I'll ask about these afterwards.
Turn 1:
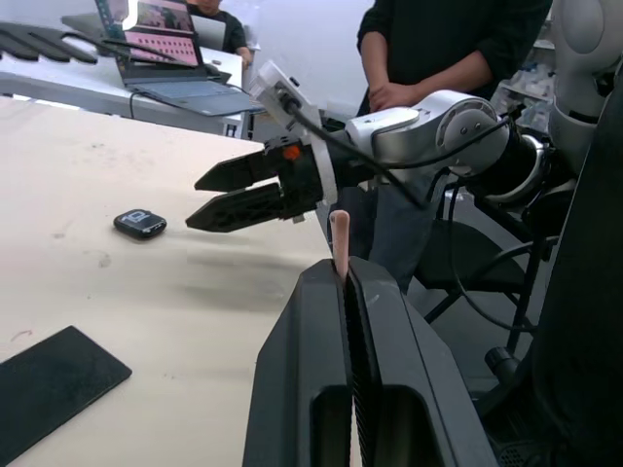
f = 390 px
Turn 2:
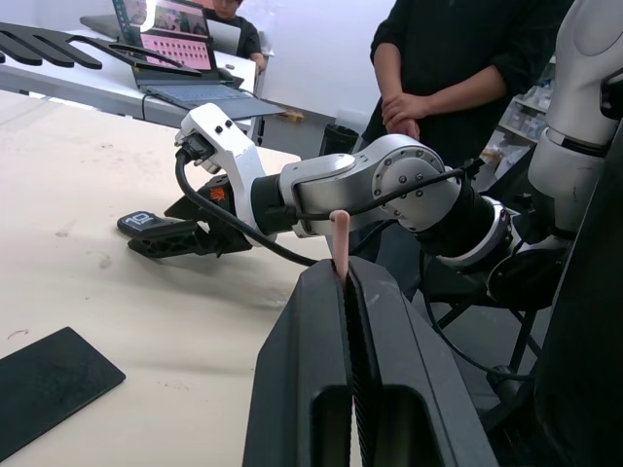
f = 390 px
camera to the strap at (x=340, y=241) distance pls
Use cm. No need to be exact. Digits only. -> 9
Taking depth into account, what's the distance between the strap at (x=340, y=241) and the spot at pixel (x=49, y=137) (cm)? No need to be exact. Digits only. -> 51
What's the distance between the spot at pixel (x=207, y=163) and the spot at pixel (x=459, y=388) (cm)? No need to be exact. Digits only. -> 28
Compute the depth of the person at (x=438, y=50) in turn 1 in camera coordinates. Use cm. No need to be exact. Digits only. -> 89
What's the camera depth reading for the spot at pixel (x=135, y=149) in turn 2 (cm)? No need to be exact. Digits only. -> 50
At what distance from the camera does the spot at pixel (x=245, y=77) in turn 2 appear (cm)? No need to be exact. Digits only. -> 125
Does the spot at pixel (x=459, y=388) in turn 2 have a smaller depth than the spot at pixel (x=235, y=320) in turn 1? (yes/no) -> Yes
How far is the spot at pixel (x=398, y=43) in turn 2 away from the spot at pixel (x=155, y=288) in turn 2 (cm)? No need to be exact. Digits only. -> 89
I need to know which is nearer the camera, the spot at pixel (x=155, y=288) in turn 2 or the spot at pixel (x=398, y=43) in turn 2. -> spot at pixel (x=155, y=288) in turn 2
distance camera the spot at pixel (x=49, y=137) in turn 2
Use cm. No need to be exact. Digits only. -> 46
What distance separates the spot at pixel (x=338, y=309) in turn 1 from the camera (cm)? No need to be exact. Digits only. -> 7
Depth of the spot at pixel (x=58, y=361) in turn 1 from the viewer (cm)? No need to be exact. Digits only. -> 22
